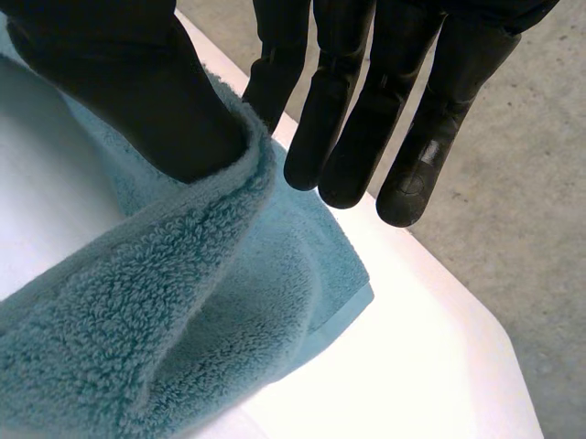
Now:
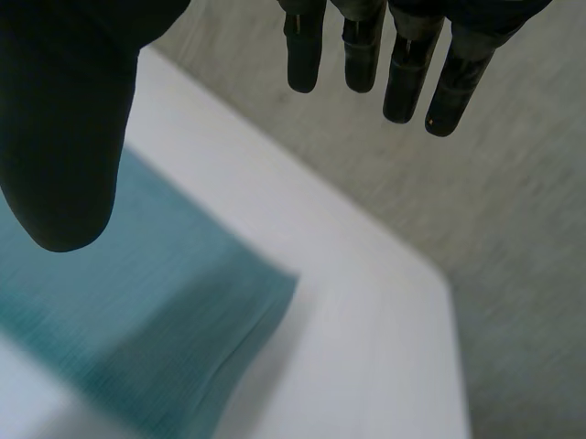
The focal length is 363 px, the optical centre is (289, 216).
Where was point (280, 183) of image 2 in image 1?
[360, 215]
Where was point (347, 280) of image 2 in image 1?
[434, 322]
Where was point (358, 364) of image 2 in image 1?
[465, 413]
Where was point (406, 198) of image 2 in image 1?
[475, 244]
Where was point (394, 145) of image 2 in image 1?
[470, 191]
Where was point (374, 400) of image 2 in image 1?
out of view
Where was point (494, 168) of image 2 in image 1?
[572, 226]
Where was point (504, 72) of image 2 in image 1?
out of view
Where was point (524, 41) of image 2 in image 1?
out of view
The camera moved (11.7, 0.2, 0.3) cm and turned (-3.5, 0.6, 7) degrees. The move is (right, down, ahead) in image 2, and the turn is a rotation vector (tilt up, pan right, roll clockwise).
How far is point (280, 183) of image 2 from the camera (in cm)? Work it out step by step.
Same point in image 1: (360, 215)
Lens distortion: small
Without the rotation = (360, 215) rotated by (3.5, -0.6, -7) degrees = (354, 184)
Parallax in x = 354 − 280 = 74 px
Pixels from centre = 354 − 289 = 65 px
Depth = (focal length × move right − pixels from centre × move ahead) ÷ parallax = (363 × 11.7 − 65 × 0.3) ÷ 74 = (4247.1 − 19.5) ÷ 74 = 4227.6 ÷ 74 = 57.1 cm
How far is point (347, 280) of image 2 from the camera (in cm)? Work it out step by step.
Same point in image 1: (434, 322)
Lens distortion: small
Without the rotation = (434, 322) rotated by (3.5, -0.6, -7) degrees = (438, 280)
Parallax in x = 438 − 347 = 91 px
Pixels from centre = 438 − 289 = 149 px
Depth = (focal length × move right − pixels from centre × move ahead) ÷ parallax = (363 × 11.7 − 149 × 0.3) ÷ 91 = (4247.1 − 44.7) ÷ 91 = 4202.4 ÷ 91 = 46.2 cm
